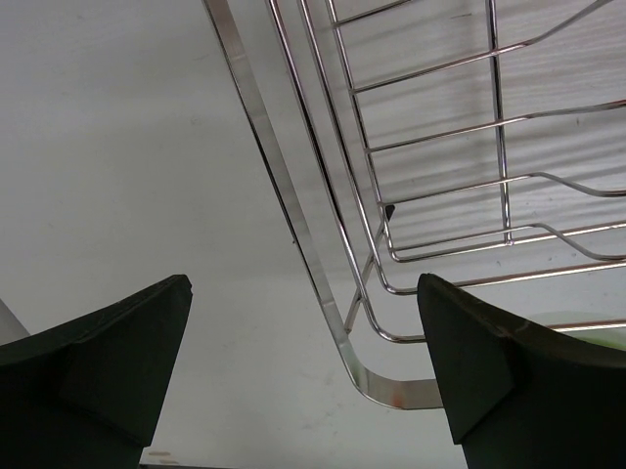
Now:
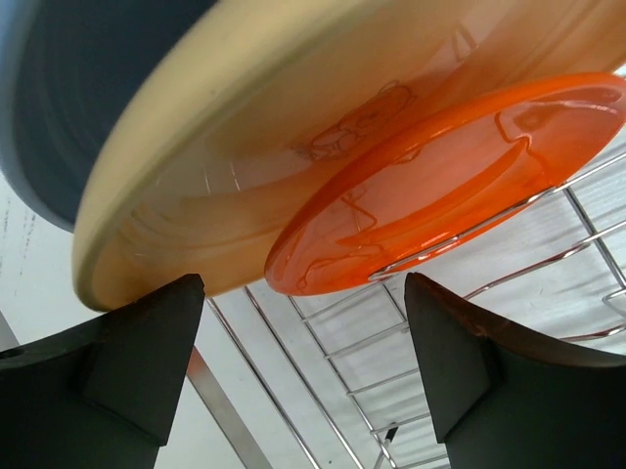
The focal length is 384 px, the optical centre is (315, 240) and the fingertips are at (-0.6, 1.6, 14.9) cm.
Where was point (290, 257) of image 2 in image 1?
out of view
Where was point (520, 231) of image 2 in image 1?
out of view
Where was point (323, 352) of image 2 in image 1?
[347, 84]
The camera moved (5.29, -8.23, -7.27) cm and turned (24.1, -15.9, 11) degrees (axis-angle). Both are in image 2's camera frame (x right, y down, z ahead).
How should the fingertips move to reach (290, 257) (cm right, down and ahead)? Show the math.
In image 1: out of view, so can't triangulate
Depth by eye ≈ 14.2 cm
Right of the camera = (x - centre x) * depth / focal length = (290 - 315) * 14.2 / 384 = -0.9 cm
Down from the camera = (y - centre y) * depth / focal length = (257 - 240) * 14.2 / 384 = 0.6 cm
From the fingertips = (right, down, depth) - fingertips = (-0.9, 0.6, 14.2) - (-0.6, 1.6, 14.9) = (-0.3, -1.0, -0.7) cm
Would the fingertips close on that exact spot? maybe
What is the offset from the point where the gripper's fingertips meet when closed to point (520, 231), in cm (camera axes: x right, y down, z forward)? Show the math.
In image 1: out of view, so can't triangulate
Depth by eye ≈ 22.2 cm
Right of the camera = (x - centre x) * depth / focal length = (520 - 315) * 22.2 / 384 = 11.9 cm
Down from the camera = (y - centre y) * depth / focal length = (231 - 240) * 22.2 / 384 = -0.5 cm
From the fingertips = (right, down, depth) - fingertips = (11.9, -0.5, 22.2) - (-0.6, 1.6, 14.9) = (12.5, -2.1, 7.3) cm
Would the fingertips close on that exact spot? no
